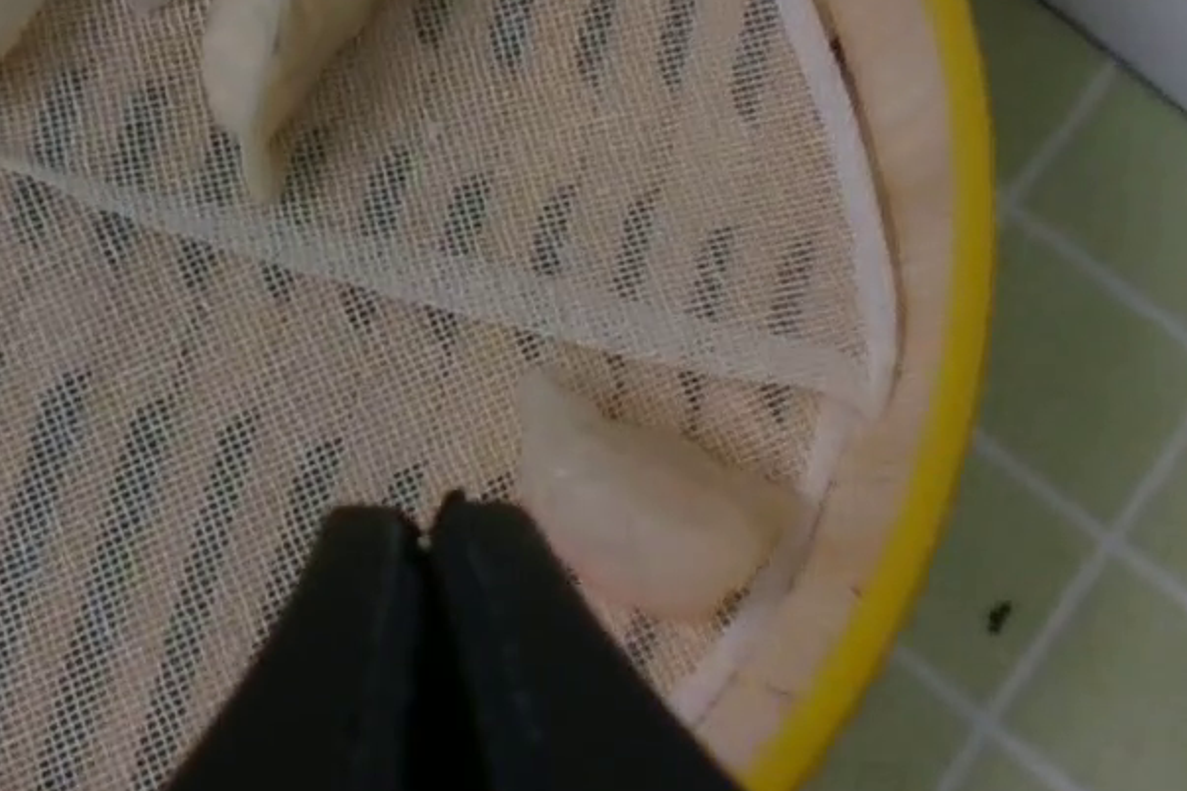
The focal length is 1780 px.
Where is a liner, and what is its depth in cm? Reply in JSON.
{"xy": [331, 262], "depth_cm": 28.4}
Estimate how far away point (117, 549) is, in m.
0.27
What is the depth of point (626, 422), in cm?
28.1
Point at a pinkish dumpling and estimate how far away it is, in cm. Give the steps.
Pixel: (646, 506)
Edges: (517, 459), (757, 574)
Span in the image = √((757 − 517)² + (574 − 459)²) = 266 px
Physical span ≈ 4.0 cm
Distance from the camera = focal length × physical span / span in the image = 1780 × 4.0 / 266 = 26.8 cm
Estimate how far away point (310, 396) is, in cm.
28.0
